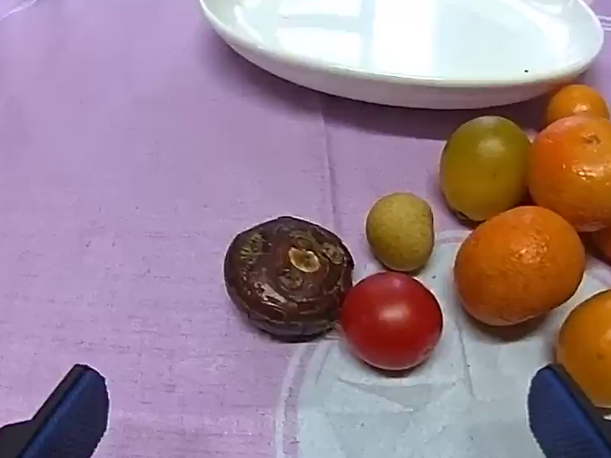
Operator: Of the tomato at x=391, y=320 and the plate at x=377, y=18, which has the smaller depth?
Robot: The tomato
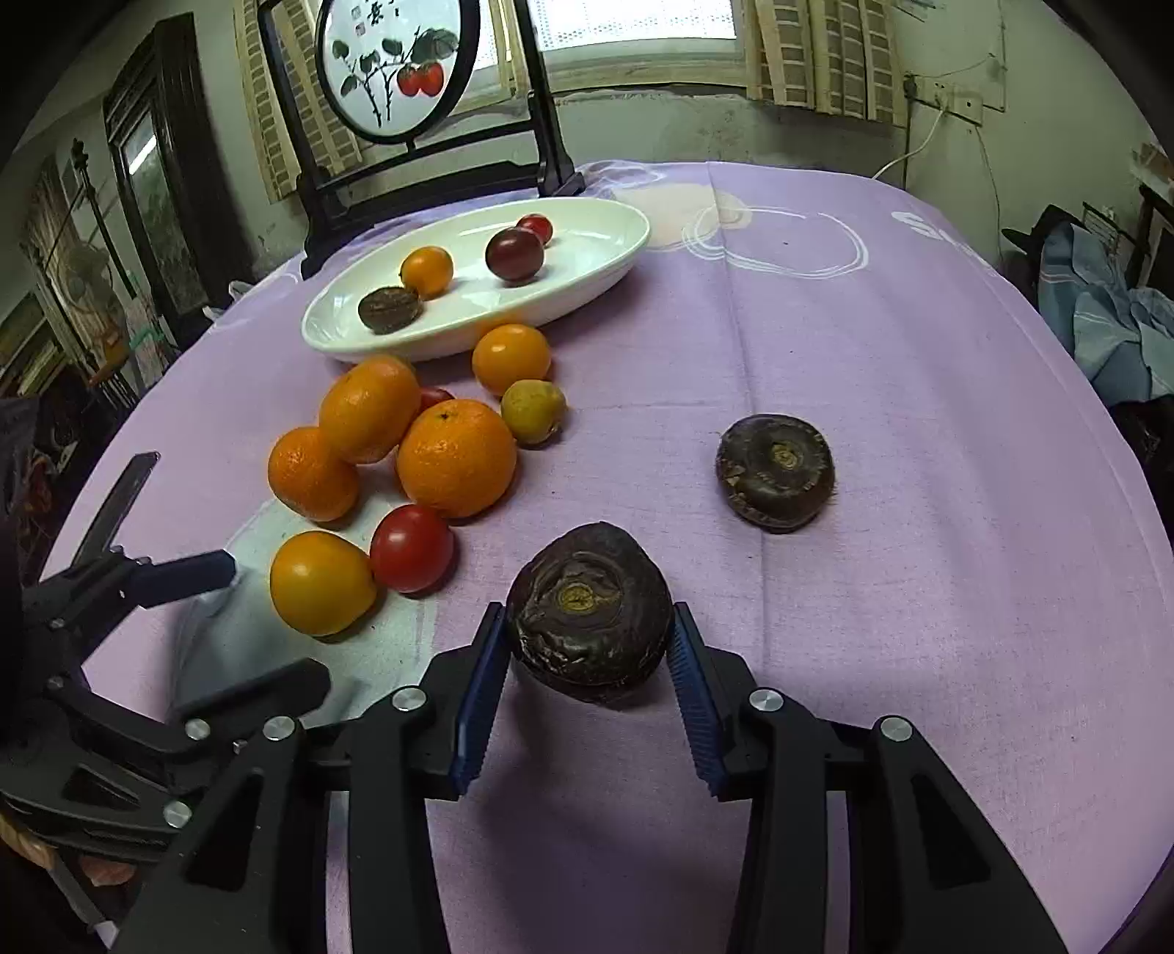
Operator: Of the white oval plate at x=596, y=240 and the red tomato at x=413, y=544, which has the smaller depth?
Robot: The red tomato
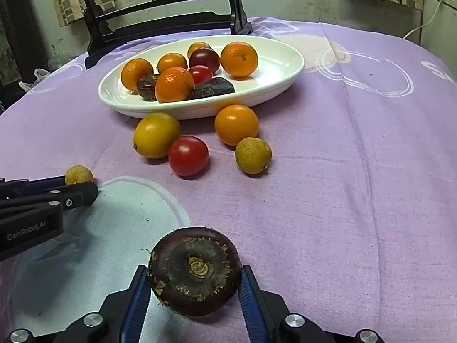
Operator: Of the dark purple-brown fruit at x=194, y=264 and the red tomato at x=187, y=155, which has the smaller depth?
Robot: The dark purple-brown fruit
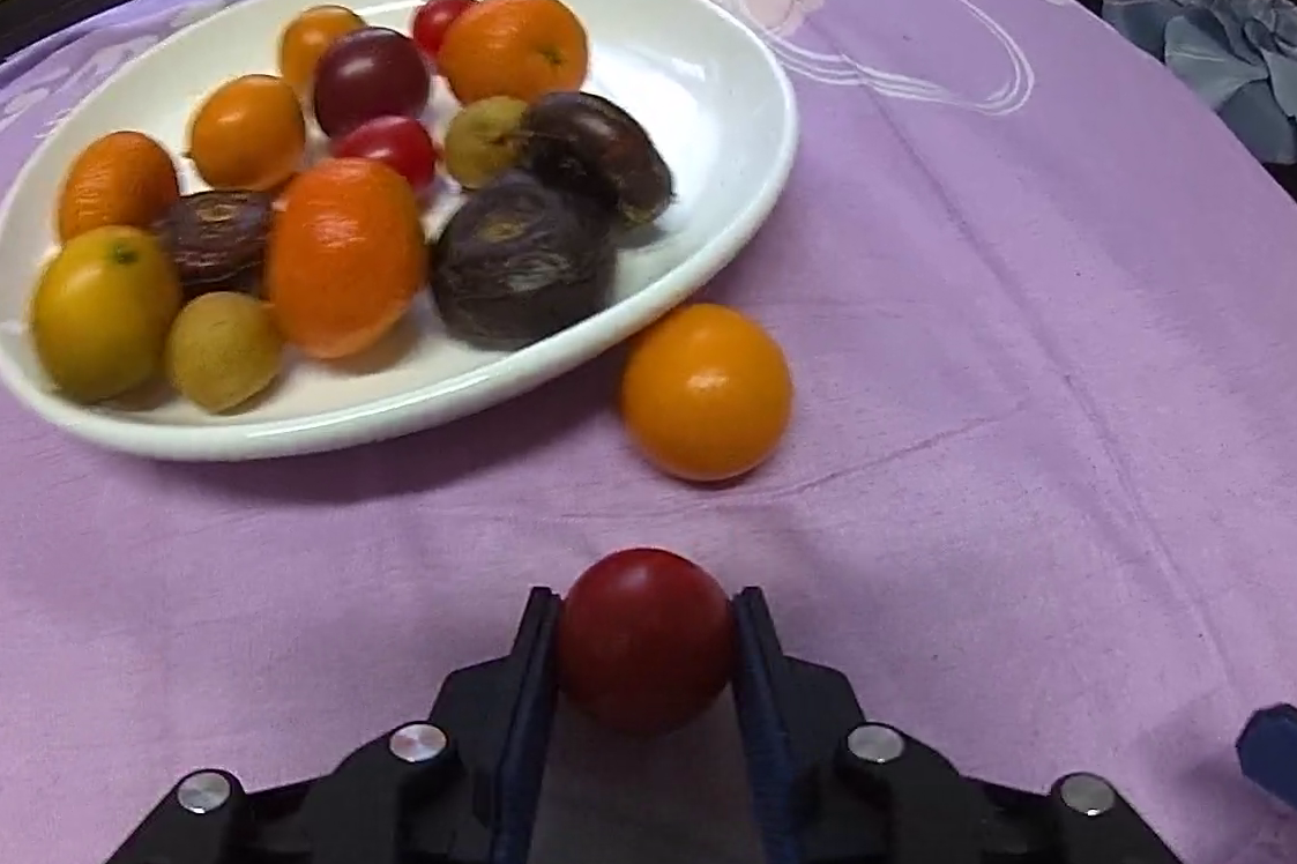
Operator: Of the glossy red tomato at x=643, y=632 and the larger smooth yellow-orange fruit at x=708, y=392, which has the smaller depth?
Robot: The glossy red tomato
